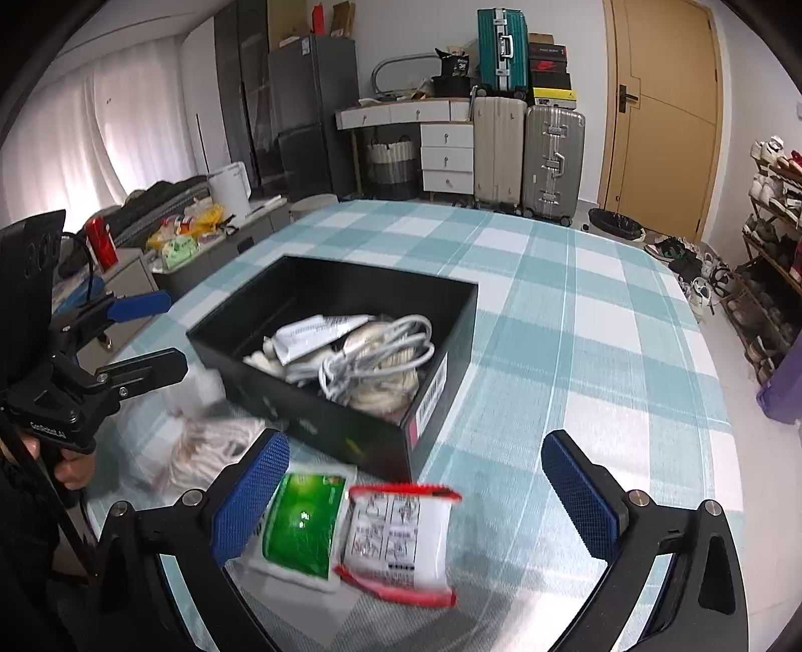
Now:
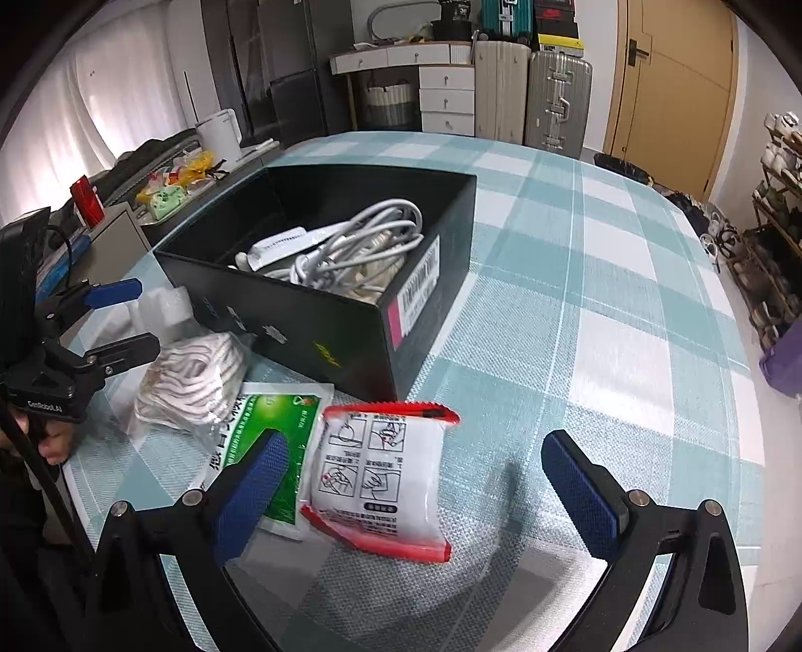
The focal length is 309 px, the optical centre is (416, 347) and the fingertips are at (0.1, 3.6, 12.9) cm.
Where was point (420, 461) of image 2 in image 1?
[431, 531]
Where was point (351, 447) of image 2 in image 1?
[376, 521]
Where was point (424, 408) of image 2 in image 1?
[433, 490]
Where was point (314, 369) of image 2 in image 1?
[340, 453]
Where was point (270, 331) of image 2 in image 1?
[303, 423]
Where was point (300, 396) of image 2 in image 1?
[328, 476]
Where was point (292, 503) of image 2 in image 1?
[325, 562]
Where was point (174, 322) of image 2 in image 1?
[208, 402]
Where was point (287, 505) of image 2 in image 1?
[321, 564]
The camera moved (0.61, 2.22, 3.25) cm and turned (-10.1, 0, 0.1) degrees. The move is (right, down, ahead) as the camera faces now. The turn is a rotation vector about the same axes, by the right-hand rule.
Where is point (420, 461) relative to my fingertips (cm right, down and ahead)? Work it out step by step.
Same point in image 1: (431, 531)
Lens distortion: too large to triangulate
Depth by eye ≈ 11.2 cm
Right of the camera ≈ 0.2 cm
Down from the camera ≈ 4.3 cm
Offset = (right, down, depth) − fingertips = (0.2, 4.3, 11.2) − (0.1, 3.6, 12.9) = (0.1, 0.7, -1.7) cm
Between the fingers? yes
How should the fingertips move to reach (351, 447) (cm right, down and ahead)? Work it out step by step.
Same point in image 1: (376, 521)
Lens distortion: large, but it has little effect on this depth
Corrected for the turn = (376, 521) rotated by (10.1, 0, -0.1) degrees = (379, 455)
Shift in x = 379 − 351 = 28 px
Pixels from centre = 379 − 416 = -37 px
Depth = (focal length × move right − pixels from centre × move ahead) ÷ shift = (309 × 0.61 − (-37) × 3.25) ÷ 28 = (188.49 − (-120.25)) ÷ 28 = 308.74 ÷ 28 = 11.0 cm
Right of the camera ≈ -2.4 cm
Down from the camera ≈ 3.7 cm
Offset = (right, down, depth) − fingertips = (-2.4, 3.7, 11.0) − (0.1, 3.6, 12.9) = (-2.5, 0.1, -1.9) cm
Between the fingers? maybe
